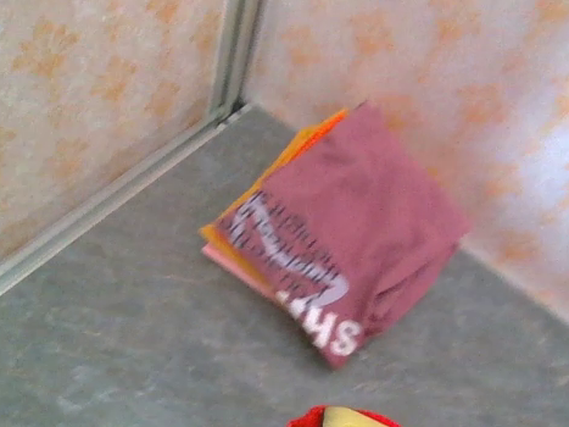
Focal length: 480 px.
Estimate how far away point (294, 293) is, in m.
0.442
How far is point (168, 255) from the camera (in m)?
0.486
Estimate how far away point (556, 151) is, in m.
0.502
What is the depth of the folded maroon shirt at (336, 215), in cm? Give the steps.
Actual size ≈ 18.8 cm
Opposite edges: (293, 162), (411, 306)
Size in the image = √((411 - 293)² + (306 - 162)²) = 186 px
Depth = focal length · actual size / size in the image = 480 · 18.8 / 186 = 48.5 cm
